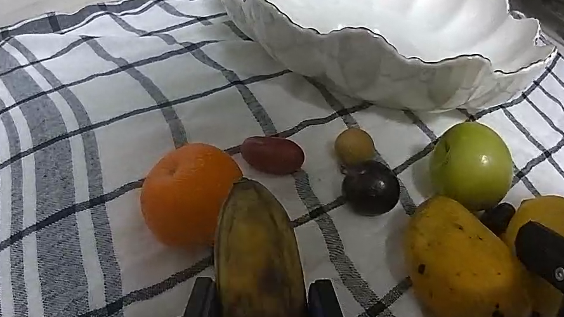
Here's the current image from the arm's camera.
(1) To be at the brown-spotted banana at <264, 311>, must the red fruit at <271, 154> go farther from the camera or closer to it?
Solution: closer
(2) Compared with 0.9 cm, is the red fruit at <271, 154> narrower? (Y/N)
Solution: N
(3) The dark plum at <370, 187> stays put; if you carried the checked cloth at <45, 205> there, would you move it right or left across the image?
Solution: right
(4) In the photo, does the checked cloth at <45, 205> lie right or left of the red fruit at <271, 154>?
Solution: left
(5) Using the wrist camera's axes, express the position of the small yellow fruit at <354, 144> relative to the checked cloth at <45, 205> as left/right, up/down and forward/back distances. Measure in cm. No need to be exact.
Solution: right: 17, then up: 3, then forward: 2
(6) Determine if the checked cloth at <45, 205> sits right or left of the brown-spotted banana at <264, 311> in the picture.
Solution: left
(7) which way does the checked cloth at <45, 205> move in the image to get to the red fruit at <271, 154>, up or down?
Solution: up
